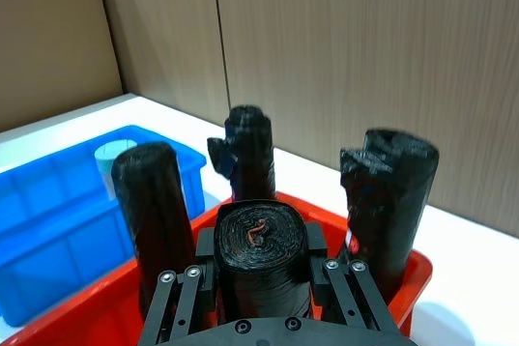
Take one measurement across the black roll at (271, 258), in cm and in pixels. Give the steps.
Physical span ≈ 3.3 cm
Endpoints: (217, 263), (306, 256)
Apparent span = sqrt((306 - 217)^2 + (263 - 256)^2) = 89 px
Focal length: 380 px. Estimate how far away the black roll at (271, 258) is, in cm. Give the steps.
Distance from the camera = focal length * physical span / apparent span = 380 * 3.3 / 89 = 14.1 cm
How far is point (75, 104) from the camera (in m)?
0.885
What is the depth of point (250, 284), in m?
0.138
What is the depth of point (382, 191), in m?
0.229
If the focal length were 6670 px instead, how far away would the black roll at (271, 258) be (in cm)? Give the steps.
Distance from the camera = focal length * physical span / apparent span = 6670 * 3.3 / 89 = 247.3 cm
